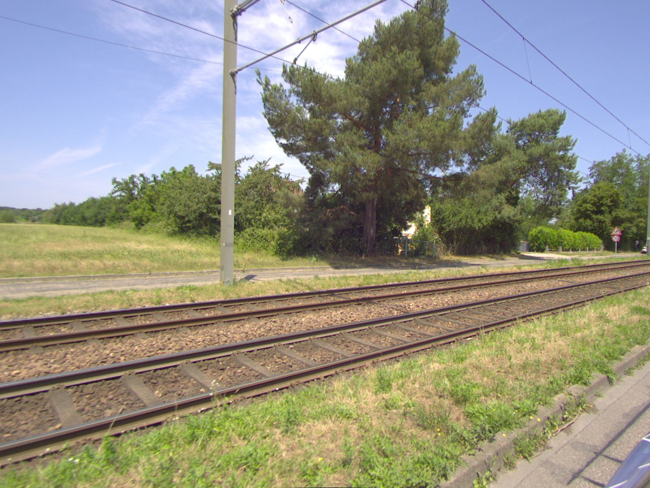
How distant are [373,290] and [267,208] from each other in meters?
22.8

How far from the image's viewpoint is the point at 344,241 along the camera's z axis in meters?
26.5

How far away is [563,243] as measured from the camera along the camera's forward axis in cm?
4794

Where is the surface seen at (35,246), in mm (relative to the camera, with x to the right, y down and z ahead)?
(-17884, 142, 25269)

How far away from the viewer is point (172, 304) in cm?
956

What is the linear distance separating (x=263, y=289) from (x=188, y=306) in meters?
2.74

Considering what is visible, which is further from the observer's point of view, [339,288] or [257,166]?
[257,166]

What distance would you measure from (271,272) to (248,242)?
13.8 metres

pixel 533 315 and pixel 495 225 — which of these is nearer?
pixel 533 315

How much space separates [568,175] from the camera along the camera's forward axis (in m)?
33.3

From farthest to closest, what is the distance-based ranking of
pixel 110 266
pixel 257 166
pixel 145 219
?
pixel 145 219, pixel 257 166, pixel 110 266

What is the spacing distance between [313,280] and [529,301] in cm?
661

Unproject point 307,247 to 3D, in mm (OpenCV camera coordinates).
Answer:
(-1196, 216, 27546)

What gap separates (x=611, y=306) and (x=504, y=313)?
2248 mm

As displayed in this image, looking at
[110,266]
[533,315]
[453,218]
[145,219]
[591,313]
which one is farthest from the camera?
[145,219]

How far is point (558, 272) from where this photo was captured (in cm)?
2139

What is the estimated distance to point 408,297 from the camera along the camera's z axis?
37.8ft

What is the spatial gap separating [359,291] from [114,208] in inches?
3136

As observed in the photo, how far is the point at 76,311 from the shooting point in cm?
839

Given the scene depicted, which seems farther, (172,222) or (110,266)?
(172,222)

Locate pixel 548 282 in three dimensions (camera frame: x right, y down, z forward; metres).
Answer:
(8.77, 1.47, 15.72)

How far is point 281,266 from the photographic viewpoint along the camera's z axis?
19969mm

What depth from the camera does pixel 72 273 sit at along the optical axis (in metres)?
14.8
